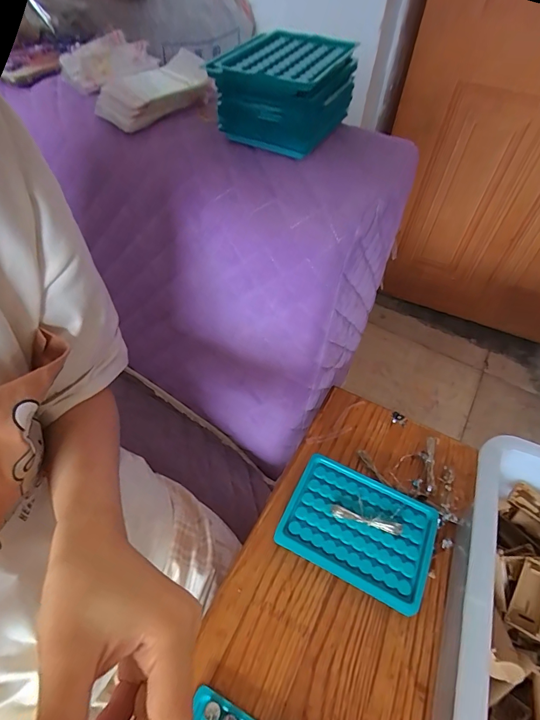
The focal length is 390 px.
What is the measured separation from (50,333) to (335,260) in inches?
9.01

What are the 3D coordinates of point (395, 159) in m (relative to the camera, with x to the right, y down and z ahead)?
(0.130, -0.208, 0.402)

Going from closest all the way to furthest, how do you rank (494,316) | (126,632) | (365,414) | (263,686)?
(126,632), (263,686), (365,414), (494,316)

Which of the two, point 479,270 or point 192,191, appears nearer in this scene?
point 192,191

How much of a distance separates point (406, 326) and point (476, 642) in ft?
3.915

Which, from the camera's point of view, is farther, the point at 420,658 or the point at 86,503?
the point at 420,658

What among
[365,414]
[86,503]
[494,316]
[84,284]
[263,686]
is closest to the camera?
[86,503]

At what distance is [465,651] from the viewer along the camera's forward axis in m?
0.235

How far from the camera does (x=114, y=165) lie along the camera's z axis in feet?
1.342

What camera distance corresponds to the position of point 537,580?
285 millimetres

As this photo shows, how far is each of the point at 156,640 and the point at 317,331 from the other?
11.24 inches

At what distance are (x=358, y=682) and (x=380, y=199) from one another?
0.411m

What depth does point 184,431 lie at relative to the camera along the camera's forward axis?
1.812 ft

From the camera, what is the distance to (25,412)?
231 mm

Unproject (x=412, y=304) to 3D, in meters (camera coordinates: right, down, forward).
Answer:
(0.512, -0.200, 1.390)

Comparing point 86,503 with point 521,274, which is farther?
point 521,274

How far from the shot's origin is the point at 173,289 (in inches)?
17.56

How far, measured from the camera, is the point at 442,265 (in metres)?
1.293

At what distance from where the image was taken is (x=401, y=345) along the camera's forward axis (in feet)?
4.224

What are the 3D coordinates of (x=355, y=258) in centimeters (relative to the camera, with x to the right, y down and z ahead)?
(8.0, -9.4, 36.0)

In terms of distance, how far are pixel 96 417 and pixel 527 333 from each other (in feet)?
4.486

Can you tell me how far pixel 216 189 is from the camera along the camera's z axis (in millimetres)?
369

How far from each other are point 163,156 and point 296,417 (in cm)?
32.3
